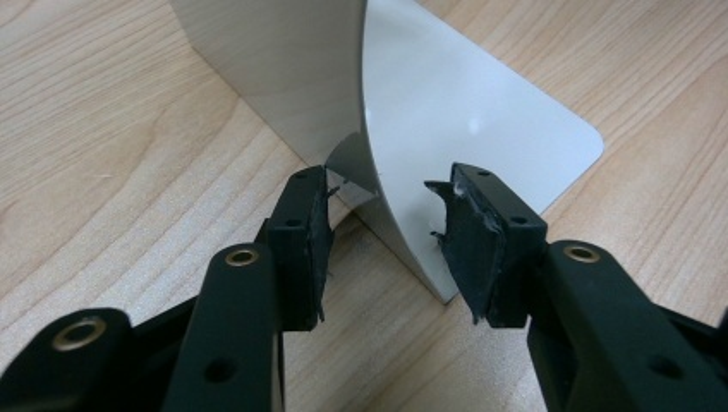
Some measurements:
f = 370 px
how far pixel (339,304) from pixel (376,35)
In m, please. 0.109
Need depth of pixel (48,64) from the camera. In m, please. 0.143
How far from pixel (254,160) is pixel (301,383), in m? 0.070
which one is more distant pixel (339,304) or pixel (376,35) pixel (376,35)
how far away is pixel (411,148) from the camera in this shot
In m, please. 0.125
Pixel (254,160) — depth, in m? 0.122
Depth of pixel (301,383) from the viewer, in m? 0.092
